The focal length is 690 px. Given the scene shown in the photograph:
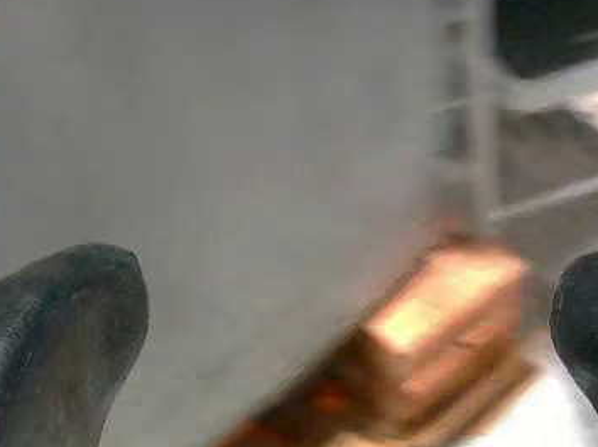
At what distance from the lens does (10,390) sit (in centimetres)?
6.3

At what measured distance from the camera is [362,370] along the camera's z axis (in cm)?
86.8

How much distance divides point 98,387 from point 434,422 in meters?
0.82

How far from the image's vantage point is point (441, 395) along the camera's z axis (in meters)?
0.85

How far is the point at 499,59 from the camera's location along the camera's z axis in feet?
2.65

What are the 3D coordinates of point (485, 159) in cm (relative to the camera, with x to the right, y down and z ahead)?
(23.1, -7.9, 85.4)

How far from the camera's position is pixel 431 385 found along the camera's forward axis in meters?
0.82

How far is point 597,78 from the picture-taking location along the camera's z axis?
80.6cm

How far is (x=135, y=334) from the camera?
102 millimetres

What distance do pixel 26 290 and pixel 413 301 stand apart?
2.487 ft

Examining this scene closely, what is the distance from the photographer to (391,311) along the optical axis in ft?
2.63

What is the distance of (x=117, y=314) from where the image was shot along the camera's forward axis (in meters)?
0.09

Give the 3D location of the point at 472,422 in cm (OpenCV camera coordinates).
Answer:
(22.5, 26.0, 88.4)

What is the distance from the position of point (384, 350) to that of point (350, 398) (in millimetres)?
159

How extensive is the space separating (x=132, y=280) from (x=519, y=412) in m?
0.89

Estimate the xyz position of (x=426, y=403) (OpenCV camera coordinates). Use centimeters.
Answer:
(15.7, 22.4, 84.0)

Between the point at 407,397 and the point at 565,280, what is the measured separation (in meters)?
0.74

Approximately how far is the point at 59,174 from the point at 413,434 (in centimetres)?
59.2
